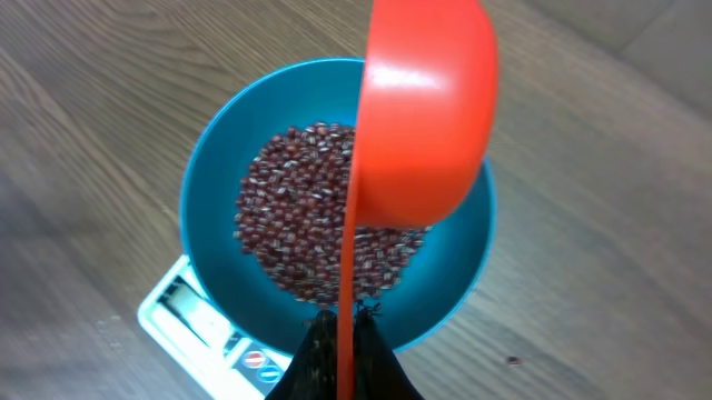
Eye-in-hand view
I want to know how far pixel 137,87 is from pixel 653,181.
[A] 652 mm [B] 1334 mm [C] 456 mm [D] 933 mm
C
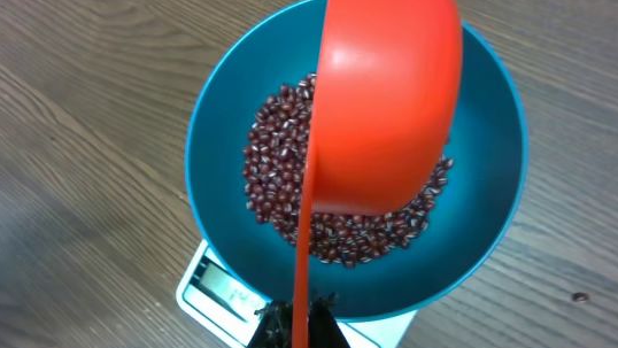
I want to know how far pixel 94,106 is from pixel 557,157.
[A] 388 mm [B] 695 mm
A
